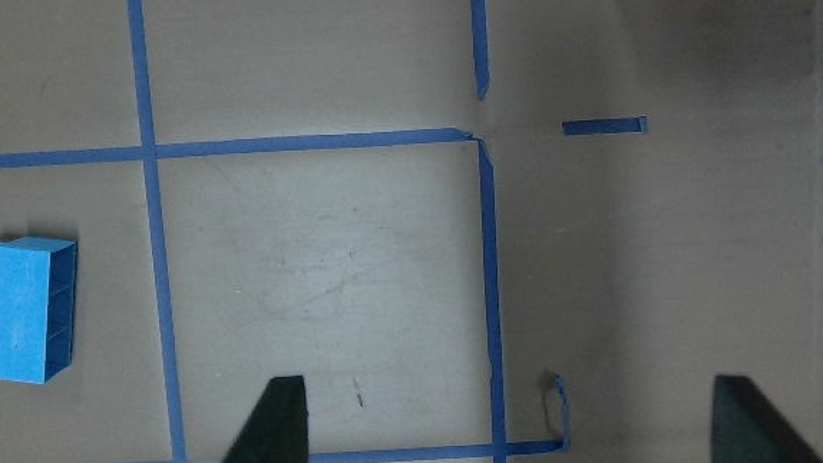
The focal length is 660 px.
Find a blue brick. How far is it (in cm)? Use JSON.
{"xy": [36, 310], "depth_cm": 45.3}
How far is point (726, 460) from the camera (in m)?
0.138
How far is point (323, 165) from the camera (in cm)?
47.6
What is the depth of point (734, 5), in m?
0.465
